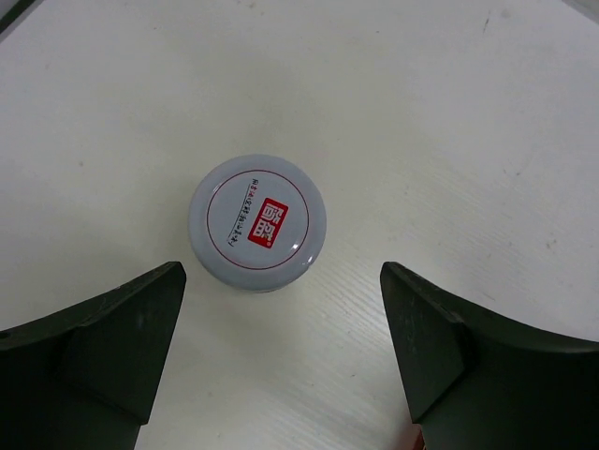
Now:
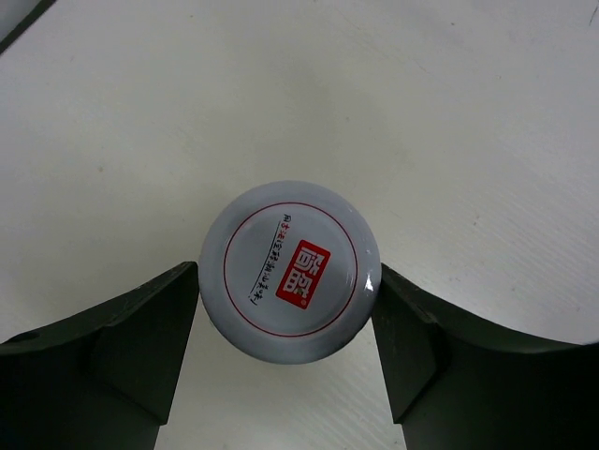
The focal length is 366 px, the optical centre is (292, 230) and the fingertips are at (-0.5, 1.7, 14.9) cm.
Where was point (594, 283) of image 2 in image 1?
[500, 234]
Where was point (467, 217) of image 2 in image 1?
[399, 187]
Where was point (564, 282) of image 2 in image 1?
[478, 235]
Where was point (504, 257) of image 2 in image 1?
[430, 218]
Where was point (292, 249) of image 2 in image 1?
[259, 205]
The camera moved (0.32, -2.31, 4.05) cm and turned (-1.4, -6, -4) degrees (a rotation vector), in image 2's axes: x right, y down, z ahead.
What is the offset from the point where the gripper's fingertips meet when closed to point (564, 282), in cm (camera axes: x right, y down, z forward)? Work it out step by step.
In image 1: (478, 235)
Lens distortion: small
Corrected for the turn = (478, 235) rotated by (1.4, 6, 4) degrees = (528, 241)
Parallax in y = 241 - 282 = -41 px
Pixels from centre = 241 - 230 = 11 px
Depth = (focal length * move down - pixels from centre * move ahead) / parallax = (366 * (-2.31) - 11 * 4.05) / (-41) = (-845.46 - 44.55) / (-41) = -890.01 / (-41) = 21.7 cm
Right of the camera ~ 16.4 cm
Down from the camera ~ 3.1 cm
From the fingertips = (right, down, depth) - fingertips = (16.4, 3.1, 21.7) - (-0.5, 1.7, 14.9) = (16.9, 1.4, 6.8) cm
Would closing now pinch that exact spot? no
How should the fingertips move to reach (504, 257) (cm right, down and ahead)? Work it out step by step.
In image 1: (430, 218)
Lens distortion: small
Corrected for the turn = (430, 218) rotated by (1.4, 6, 4) degrees = (477, 220)
Parallax in y = 220 - 257 = -37 px
Pixels from centre = 220 - 230 = -10 px
Depth = (focal length * move down - pixels from centre * move ahead) / parallax = (366 * (-2.31) - (-10) * 4.05) / (-37) = (-845.46 - (-40.5)) / (-37) = -804.96 / (-37) = 21.8 cm
Right of the camera = (x - centre x) * depth / focal length = (504 - 292) * 21.8 / 366 = 12.6 cm
Down from the camera = (y - centre y) * depth / focal length = (257 - 230) * 21.8 / 366 = 1.6 cm
From the fingertips = (right, down, depth) - fingertips = (12.6, 1.6, 21.8) - (-0.5, 1.7, 14.9) = (13.1, -0.1, 6.9) cm
Would closing now pinch that exact spot? no
